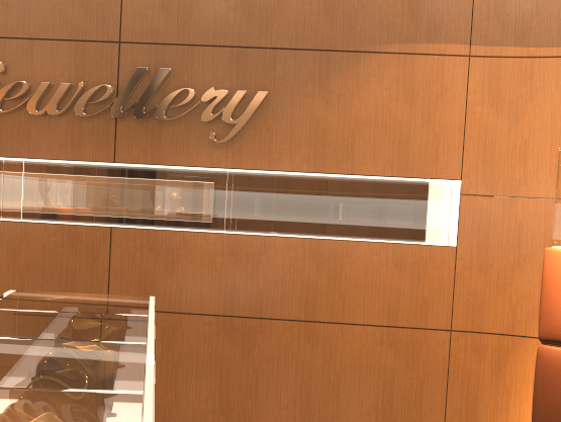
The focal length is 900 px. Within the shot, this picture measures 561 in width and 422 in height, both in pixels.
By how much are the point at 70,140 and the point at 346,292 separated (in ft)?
6.48

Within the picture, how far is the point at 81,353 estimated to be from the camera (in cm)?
224

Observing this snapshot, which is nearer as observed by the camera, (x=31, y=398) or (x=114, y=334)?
(x=31, y=398)

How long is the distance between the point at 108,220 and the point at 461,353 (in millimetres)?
2340

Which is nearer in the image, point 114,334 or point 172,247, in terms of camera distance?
point 114,334

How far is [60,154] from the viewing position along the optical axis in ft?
18.4

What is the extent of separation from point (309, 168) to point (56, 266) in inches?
67.6

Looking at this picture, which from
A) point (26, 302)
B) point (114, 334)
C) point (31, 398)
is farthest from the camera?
point (26, 302)

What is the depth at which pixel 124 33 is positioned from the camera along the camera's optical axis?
18.4 ft

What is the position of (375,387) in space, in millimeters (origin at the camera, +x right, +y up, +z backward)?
(588, -1090, -5531)

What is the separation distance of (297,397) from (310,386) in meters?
0.11

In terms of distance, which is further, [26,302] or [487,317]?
[487,317]

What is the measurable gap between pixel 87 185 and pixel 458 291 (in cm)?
240

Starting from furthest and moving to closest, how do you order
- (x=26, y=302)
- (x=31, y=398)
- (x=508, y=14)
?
(x=508, y=14)
(x=26, y=302)
(x=31, y=398)

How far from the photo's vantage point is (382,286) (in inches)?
218

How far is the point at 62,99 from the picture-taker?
18.4 feet

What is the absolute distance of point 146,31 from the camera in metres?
5.60

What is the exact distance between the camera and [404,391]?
5.52 metres

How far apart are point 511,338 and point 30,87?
3.35 metres

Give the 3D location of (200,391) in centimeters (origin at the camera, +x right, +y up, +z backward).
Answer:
(-50, -113, -558)

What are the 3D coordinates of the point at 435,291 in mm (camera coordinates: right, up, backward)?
(946, -497, -5514)

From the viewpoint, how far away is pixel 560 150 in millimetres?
4592

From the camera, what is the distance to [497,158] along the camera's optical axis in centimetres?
549
